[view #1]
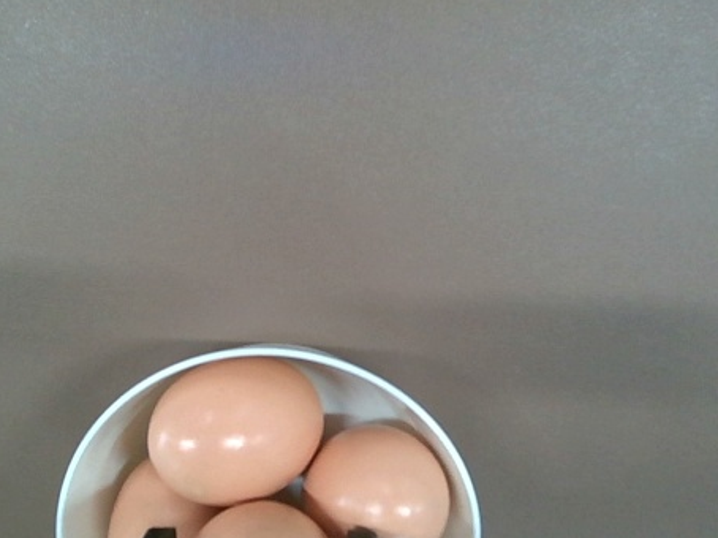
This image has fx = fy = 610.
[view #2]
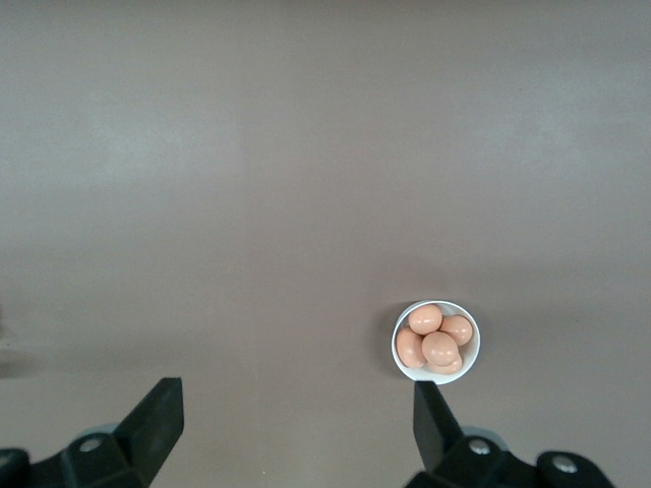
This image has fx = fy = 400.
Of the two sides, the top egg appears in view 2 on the right.
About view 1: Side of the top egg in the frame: left.
